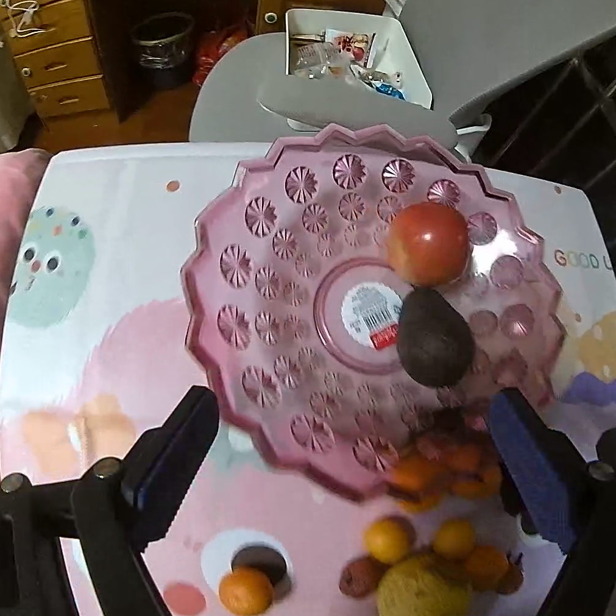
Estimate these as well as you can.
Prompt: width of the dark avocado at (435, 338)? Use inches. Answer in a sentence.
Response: A gripper closing on the dark avocado at (435, 338) needs an opening of about 2.7 inches.

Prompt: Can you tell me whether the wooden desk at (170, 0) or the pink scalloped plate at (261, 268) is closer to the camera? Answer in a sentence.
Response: Between the wooden desk at (170, 0) and the pink scalloped plate at (261, 268), the one closer to the camera is the pink scalloped plate.

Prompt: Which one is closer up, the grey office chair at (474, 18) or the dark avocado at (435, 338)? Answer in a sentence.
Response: In this photo, of the grey office chair at (474, 18) and the dark avocado at (435, 338), the one closer to the camera is the dark avocado.

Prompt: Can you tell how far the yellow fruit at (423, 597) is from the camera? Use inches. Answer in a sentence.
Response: The distance between the lens and the yellow fruit at (423, 597) is 6.9 inches.

